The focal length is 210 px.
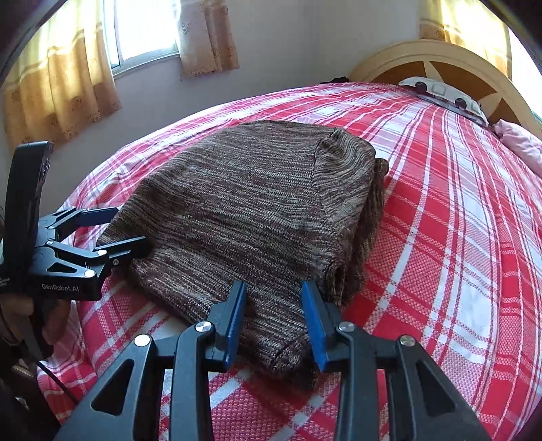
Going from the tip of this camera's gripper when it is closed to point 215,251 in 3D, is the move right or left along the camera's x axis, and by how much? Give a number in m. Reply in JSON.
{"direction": "left", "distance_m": 0.038}

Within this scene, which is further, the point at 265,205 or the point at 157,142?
the point at 157,142

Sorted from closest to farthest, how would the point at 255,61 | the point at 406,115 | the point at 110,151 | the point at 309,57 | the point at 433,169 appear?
the point at 433,169
the point at 406,115
the point at 110,151
the point at 255,61
the point at 309,57

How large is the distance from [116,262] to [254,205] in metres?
0.11

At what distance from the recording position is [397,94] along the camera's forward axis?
31.47 inches

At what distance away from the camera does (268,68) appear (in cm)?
130.2

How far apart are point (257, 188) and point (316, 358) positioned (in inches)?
4.71

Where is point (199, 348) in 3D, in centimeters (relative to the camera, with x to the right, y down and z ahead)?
(-2.6, 4.0, 6.1)

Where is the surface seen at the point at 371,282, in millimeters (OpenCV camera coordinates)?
(65, 32, 125)

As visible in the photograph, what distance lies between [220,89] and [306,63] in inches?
39.92

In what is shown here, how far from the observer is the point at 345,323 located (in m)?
0.07

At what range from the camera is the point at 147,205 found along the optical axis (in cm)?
15.6

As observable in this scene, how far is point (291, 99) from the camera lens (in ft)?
1.75

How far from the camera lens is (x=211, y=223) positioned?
0.457 ft

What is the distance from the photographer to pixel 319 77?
5.202 ft

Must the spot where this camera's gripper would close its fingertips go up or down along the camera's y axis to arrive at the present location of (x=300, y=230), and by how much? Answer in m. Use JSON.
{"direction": "up", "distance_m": 0.038}

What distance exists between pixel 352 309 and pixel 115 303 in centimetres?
17.5

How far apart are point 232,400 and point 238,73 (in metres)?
1.69

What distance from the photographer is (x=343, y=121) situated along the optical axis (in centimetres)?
36.1

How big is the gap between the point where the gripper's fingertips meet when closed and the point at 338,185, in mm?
89

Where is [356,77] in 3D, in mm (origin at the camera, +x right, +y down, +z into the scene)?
(726, -1362, 1326)

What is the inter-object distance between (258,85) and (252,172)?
1639 millimetres

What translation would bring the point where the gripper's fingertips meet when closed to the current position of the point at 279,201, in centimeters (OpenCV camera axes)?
(0.3, -5.8, 1.1)

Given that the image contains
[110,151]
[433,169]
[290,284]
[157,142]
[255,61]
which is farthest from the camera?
[255,61]

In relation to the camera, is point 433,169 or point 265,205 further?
point 433,169

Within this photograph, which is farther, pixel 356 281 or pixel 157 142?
pixel 157 142

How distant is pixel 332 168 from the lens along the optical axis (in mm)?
165
